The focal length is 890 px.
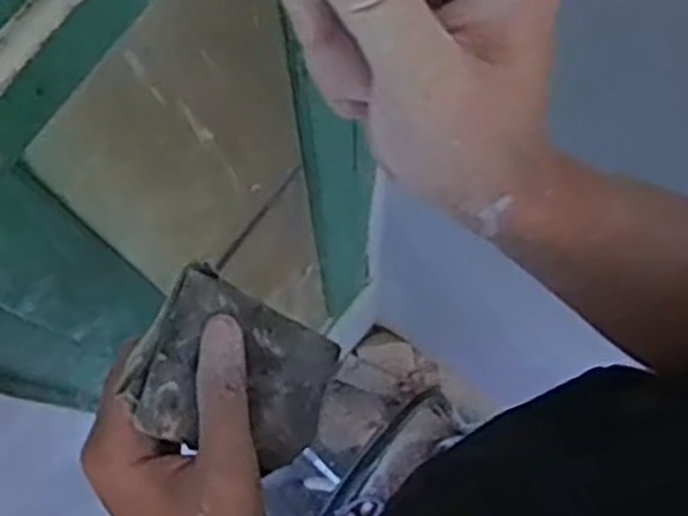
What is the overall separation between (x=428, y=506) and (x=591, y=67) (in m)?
0.302

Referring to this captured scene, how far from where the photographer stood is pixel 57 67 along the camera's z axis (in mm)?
377

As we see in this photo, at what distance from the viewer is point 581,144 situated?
0.616 meters

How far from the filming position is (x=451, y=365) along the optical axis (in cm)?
233.2

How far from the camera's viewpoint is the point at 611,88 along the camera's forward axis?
0.583m

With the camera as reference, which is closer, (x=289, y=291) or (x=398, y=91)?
(x=398, y=91)

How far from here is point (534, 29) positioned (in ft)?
0.877

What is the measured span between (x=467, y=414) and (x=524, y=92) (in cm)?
213.5

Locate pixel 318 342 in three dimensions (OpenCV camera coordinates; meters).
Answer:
(-0.013, 0.043, 0.449)

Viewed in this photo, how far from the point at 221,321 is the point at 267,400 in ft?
0.184

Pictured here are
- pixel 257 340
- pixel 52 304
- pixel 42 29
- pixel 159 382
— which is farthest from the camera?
pixel 52 304

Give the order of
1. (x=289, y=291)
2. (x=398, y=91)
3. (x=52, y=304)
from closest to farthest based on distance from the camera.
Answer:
(x=398, y=91) < (x=52, y=304) < (x=289, y=291)

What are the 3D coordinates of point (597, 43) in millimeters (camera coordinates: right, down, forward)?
(162, -138, 573)

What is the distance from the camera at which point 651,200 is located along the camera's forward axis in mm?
398

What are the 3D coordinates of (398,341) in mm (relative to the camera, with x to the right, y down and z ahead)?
(141, 219, 2327)

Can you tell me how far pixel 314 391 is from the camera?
0.446m

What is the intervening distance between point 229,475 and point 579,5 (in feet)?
1.220

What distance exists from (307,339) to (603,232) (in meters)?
0.159

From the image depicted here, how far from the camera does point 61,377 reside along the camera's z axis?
578mm

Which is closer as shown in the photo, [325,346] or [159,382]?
[159,382]

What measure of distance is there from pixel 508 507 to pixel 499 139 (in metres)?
0.248

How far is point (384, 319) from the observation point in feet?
7.603

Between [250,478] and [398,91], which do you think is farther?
[250,478]
